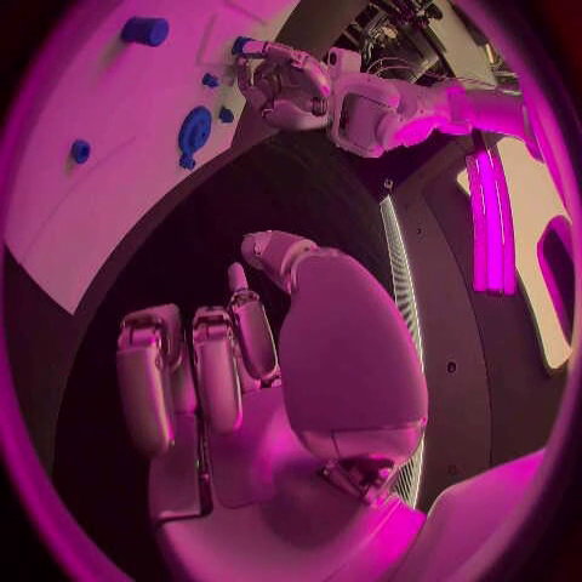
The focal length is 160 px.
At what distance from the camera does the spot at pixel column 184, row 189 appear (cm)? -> about 27.2 cm
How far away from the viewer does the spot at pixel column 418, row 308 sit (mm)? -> about 1241 mm
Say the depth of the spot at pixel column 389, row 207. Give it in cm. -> about 215.6 cm
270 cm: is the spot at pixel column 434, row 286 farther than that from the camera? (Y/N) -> N
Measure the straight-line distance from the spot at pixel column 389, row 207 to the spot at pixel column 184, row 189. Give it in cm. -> about 277.2 cm
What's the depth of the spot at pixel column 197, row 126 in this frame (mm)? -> about 160 mm
